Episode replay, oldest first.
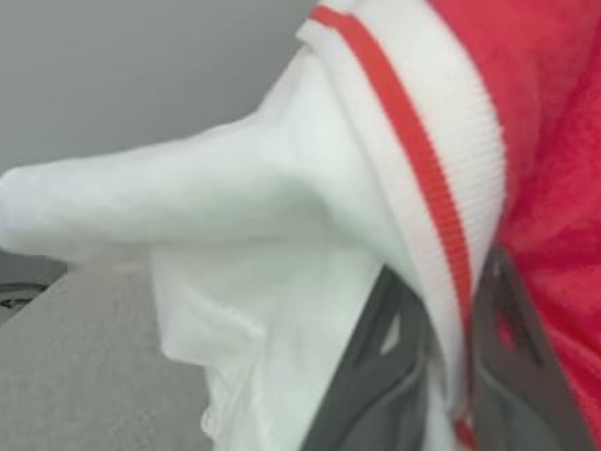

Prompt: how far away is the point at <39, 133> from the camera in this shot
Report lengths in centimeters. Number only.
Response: 57.7

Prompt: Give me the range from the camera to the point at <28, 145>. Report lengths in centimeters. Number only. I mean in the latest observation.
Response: 58.3

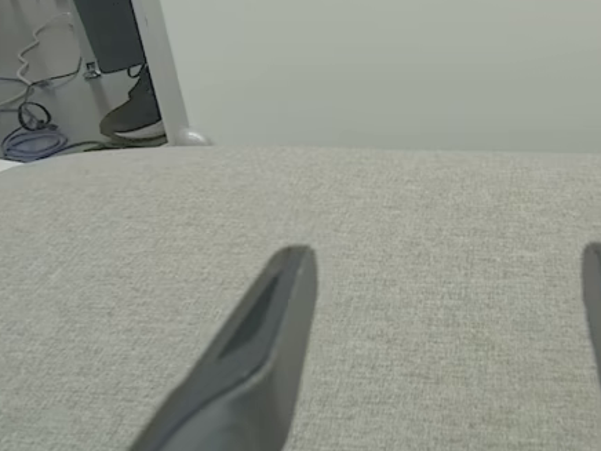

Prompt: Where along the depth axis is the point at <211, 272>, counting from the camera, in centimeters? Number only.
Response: 31.9

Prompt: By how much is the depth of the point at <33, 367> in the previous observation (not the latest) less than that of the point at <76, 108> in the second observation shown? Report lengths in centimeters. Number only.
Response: 111.3

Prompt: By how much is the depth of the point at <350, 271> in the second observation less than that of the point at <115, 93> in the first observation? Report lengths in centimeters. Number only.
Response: 26.8

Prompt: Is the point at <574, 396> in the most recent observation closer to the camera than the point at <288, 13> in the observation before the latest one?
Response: Yes.

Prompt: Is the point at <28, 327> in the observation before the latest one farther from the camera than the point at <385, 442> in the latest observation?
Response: Yes.

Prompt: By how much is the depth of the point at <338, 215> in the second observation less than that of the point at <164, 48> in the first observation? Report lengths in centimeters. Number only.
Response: 20.5

